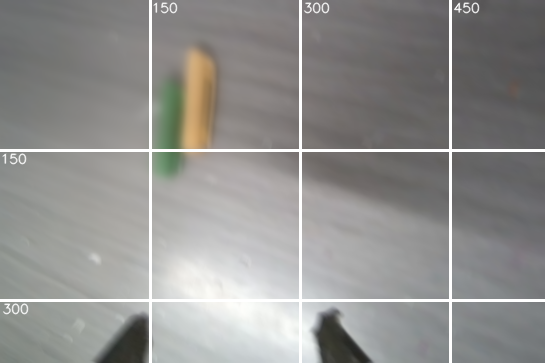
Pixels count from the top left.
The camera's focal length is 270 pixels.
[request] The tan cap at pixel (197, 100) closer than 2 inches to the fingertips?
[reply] no
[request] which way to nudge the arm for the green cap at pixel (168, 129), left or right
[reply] left
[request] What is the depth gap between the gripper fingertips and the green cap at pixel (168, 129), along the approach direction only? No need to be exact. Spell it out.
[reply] four inches
